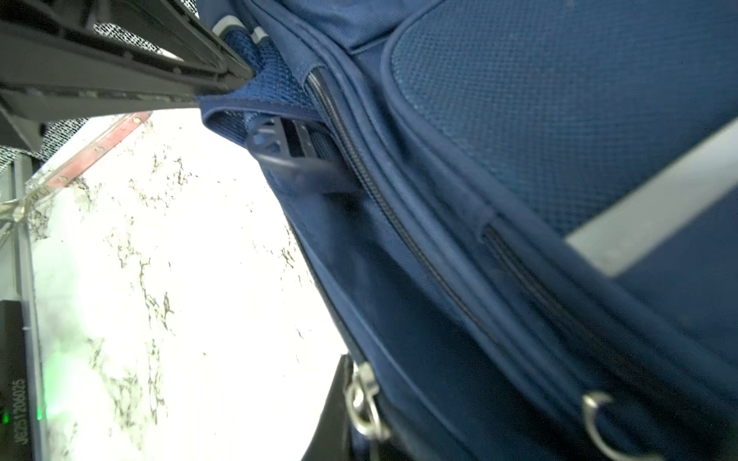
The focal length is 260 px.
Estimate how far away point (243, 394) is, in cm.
13.8
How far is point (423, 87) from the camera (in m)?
0.090
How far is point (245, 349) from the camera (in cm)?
14.7
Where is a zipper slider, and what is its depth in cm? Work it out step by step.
Pixel: (362, 388)
Edge pixels: (354, 365), (374, 438)
Size in the image = sqrt((374 - 354)^2 + (438 - 365)^2) = 76 px
Actual size ≈ 2.1 cm
Depth = focal length * actual size / size in the image = 260 * 2.1 / 76 = 7.2 cm
